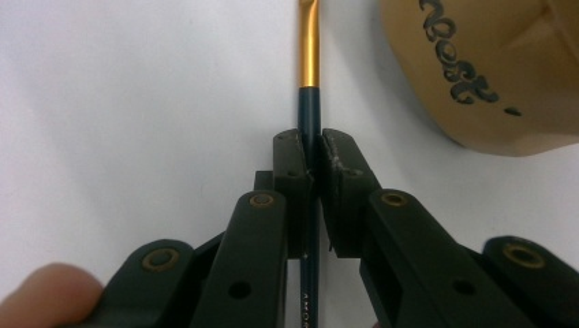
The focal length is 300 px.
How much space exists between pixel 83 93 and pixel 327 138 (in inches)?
3.46

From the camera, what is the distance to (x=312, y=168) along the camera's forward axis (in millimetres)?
99

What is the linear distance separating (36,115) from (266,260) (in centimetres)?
10.6

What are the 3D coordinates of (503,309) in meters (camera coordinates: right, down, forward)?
(0.032, 0.022, 0.044)

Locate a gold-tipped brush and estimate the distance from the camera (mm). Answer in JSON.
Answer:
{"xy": [307, 103], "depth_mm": 103}

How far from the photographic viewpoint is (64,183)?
10.5cm

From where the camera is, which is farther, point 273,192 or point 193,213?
point 193,213

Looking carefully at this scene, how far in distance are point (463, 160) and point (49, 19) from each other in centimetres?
16.0

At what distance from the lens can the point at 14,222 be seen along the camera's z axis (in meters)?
0.105

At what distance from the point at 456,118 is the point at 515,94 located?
0.023m

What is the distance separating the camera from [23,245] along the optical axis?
0.105 meters

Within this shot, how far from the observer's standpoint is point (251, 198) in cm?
7.3

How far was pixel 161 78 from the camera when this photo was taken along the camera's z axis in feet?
0.350

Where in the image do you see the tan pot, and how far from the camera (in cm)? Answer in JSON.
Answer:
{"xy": [499, 75], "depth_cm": 6.8}

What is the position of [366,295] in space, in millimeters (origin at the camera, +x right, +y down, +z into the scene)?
(29, 50, 111)

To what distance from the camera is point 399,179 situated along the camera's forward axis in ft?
0.366

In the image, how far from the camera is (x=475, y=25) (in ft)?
0.218

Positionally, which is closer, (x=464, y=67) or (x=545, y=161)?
(x=464, y=67)
